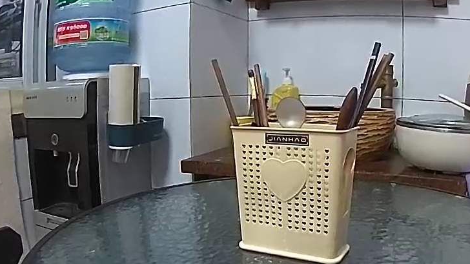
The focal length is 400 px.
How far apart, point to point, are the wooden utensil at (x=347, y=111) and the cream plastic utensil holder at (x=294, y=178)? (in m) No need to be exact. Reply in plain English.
~0.10 m

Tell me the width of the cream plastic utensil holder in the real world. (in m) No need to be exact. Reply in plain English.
Probably around 0.14 m.

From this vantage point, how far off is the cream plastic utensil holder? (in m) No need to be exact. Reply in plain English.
Roughly 0.45 m from the viewpoint.

